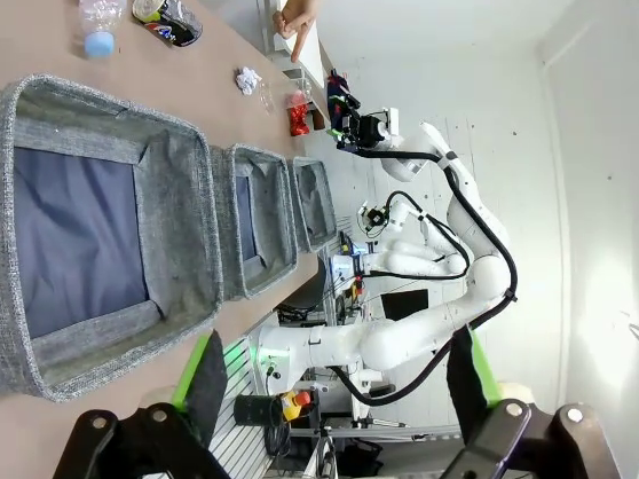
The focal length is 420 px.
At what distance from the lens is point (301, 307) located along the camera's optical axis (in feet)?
5.81

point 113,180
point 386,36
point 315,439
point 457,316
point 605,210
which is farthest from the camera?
point 386,36

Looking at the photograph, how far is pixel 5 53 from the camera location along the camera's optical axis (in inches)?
10.29

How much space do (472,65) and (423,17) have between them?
847 mm

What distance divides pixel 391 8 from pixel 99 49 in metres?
3.09

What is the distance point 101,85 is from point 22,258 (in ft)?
0.73

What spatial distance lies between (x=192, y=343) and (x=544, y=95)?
397.1 centimetres

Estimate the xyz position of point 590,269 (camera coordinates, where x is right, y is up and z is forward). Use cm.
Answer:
(220.8, -25.5, 288.5)

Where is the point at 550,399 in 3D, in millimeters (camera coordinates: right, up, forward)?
(2334, -1621, 3541)

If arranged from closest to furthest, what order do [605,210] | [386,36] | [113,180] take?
[113,180]
[605,210]
[386,36]

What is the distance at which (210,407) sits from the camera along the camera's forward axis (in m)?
0.12

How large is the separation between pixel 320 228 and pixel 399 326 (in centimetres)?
34.8

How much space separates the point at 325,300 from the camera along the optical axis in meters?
2.09

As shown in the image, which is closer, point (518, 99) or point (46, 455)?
point (46, 455)

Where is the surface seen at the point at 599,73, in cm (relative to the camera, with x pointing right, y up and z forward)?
(197.9, 115.4, 229.0)

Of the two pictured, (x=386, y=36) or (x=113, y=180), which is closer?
(x=113, y=180)

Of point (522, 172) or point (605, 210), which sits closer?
point (605, 210)

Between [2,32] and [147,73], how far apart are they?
24.0 cm

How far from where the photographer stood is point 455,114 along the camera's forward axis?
3.63 m

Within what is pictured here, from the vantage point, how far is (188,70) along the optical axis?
594mm

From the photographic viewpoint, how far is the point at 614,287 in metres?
2.44

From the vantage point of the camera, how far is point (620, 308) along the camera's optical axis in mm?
2346

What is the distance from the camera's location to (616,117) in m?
2.17
